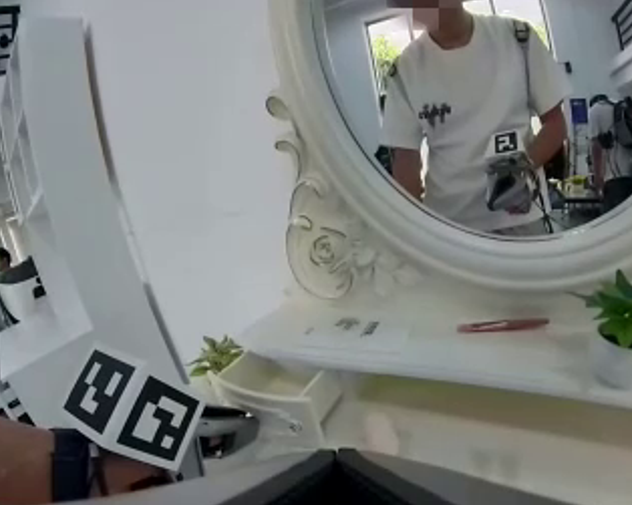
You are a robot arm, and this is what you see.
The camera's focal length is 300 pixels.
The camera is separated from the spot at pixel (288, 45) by 367 millimetres.
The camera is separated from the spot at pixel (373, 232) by 385 millimetres.
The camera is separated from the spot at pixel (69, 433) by 158 millimetres.
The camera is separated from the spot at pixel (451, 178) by 349 millimetres.
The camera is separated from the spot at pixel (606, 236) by 233 millimetres.
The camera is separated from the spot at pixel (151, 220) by 949 millimetres.
